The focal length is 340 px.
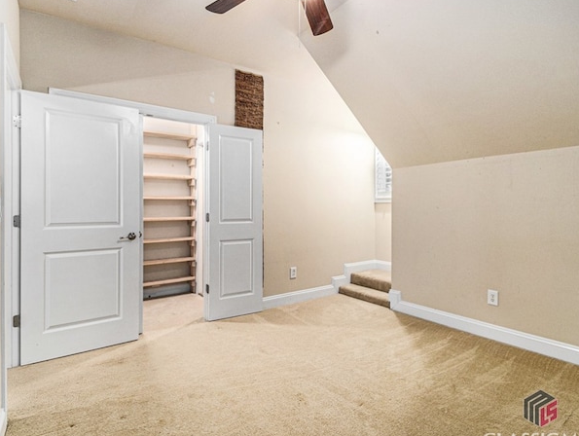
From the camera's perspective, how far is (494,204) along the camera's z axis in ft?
9.69

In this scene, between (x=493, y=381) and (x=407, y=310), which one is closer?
(x=493, y=381)

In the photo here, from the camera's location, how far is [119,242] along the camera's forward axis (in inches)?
114

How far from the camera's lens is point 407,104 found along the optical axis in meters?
2.96

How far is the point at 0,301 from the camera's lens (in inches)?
67.6

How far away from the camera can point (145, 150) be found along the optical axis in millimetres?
4525

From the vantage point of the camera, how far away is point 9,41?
2006 mm

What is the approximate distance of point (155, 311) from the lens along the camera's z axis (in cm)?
383

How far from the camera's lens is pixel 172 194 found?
4.78 m

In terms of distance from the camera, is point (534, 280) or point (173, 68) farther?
point (173, 68)

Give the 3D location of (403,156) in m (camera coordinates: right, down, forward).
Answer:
(1.19, -0.64, 3.56)

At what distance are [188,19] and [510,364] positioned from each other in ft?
11.8

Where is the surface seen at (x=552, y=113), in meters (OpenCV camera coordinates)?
(1.84, -0.73, 2.38)

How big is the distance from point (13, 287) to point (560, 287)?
403 centimetres

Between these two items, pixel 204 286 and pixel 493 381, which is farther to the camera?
pixel 204 286

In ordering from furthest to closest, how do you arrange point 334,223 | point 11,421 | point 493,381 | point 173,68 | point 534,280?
point 334,223, point 173,68, point 534,280, point 493,381, point 11,421

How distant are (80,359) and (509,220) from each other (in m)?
3.57

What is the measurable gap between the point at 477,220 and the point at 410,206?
0.72 metres

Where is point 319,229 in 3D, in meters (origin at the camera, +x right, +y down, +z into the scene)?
(0.39, 0.14, 4.38)

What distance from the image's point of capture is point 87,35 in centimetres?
287

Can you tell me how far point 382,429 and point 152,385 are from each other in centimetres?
141

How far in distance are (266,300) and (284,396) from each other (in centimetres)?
181

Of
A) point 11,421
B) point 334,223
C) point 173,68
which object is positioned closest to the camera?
point 11,421
